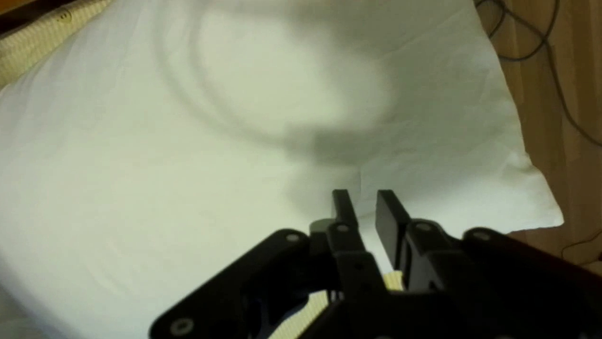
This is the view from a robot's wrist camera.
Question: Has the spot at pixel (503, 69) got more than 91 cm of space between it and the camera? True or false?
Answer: true

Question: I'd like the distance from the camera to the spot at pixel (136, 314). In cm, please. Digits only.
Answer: 39.8

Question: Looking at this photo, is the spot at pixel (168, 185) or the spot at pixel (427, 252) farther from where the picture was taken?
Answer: spot at pixel (168, 185)

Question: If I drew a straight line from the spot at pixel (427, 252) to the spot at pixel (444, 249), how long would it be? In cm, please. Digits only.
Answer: 0.5

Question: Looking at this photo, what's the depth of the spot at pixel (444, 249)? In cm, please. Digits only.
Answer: 10.8

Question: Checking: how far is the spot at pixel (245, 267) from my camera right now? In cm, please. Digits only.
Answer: 10.4

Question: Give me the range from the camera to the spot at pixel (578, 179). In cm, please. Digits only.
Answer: 140.2

